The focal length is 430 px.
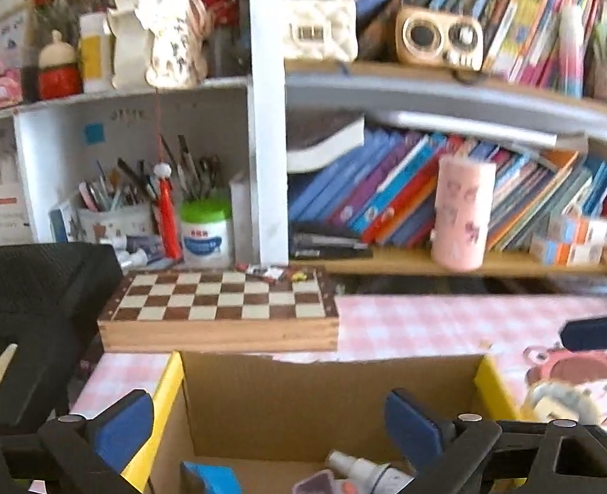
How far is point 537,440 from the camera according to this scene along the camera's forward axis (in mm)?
81

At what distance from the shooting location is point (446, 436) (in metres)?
0.099

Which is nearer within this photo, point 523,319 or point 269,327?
point 269,327

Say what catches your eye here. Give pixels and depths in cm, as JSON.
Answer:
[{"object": "tabletop", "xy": [443, 322], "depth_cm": 55.9}, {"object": "box", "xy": [328, 395], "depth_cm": 30.6}, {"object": "chessboard", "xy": [220, 312], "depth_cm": 48.6}]

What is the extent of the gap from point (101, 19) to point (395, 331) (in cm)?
59.3

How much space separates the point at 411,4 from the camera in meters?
0.552

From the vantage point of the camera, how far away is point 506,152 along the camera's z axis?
25.50 inches

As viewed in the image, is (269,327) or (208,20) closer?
(269,327)

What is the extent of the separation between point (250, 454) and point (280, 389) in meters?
0.080

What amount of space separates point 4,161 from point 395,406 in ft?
2.791

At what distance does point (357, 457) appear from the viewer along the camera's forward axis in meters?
0.332

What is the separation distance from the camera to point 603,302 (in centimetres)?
62.2

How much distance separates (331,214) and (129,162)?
0.429 m

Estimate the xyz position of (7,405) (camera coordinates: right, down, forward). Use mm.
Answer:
(-309, 160, 354)

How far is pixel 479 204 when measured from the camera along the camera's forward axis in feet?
1.936

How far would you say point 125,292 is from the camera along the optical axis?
0.524m

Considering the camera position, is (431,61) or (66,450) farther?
(431,61)

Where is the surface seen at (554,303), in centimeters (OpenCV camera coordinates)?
(40.8, 8.1, 61.3)
